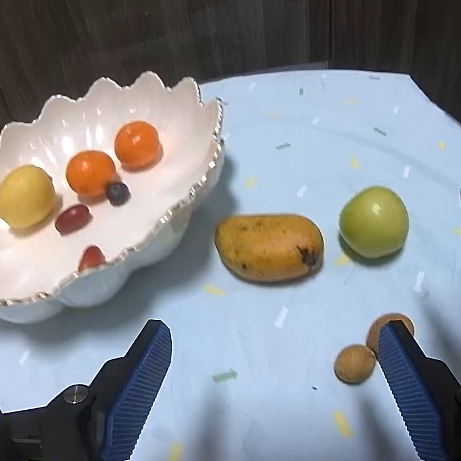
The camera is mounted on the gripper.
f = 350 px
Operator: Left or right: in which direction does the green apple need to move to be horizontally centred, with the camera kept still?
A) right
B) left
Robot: B
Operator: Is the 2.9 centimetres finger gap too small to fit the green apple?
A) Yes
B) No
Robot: A
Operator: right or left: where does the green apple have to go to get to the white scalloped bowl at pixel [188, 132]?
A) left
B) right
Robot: A
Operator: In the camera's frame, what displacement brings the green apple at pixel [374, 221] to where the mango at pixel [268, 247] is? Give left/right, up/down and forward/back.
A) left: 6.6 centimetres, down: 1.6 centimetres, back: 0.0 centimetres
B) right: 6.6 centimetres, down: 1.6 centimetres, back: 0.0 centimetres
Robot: A
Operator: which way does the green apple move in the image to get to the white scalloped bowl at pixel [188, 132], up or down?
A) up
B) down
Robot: A
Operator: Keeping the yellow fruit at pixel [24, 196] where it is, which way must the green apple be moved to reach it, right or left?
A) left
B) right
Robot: A
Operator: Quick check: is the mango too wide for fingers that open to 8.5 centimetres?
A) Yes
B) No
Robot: B
